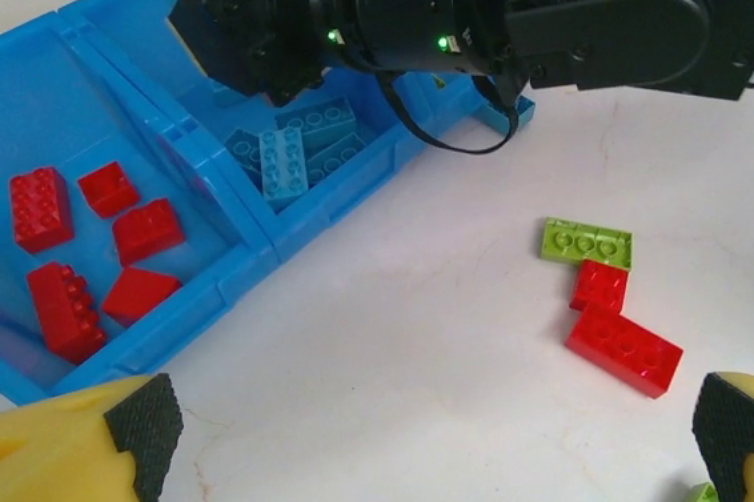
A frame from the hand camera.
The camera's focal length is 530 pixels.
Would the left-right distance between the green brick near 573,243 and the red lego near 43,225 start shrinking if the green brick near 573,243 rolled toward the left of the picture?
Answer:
Yes.
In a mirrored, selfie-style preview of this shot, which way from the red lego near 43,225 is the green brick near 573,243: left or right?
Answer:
Left.
